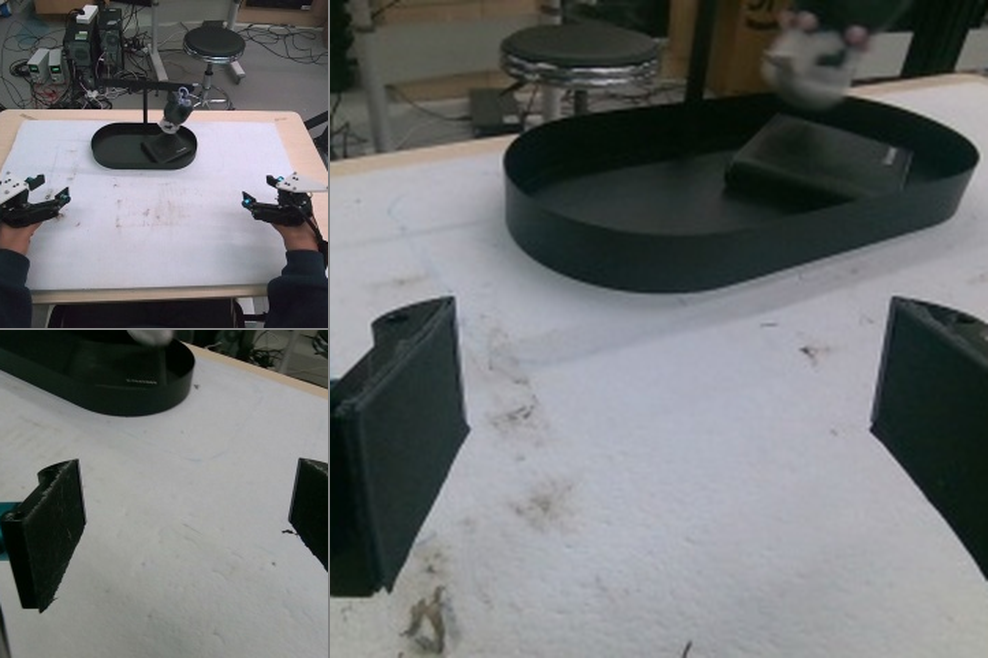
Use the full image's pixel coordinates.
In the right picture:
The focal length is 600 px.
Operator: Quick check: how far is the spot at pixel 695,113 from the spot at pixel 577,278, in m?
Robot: ~0.184 meters
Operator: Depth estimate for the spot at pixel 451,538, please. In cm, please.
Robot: ~16.6 centimeters
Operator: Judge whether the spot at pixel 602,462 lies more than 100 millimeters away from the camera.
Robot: Yes
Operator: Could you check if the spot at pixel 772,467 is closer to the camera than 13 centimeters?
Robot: No
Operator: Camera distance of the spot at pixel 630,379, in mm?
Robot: ~229 millimeters
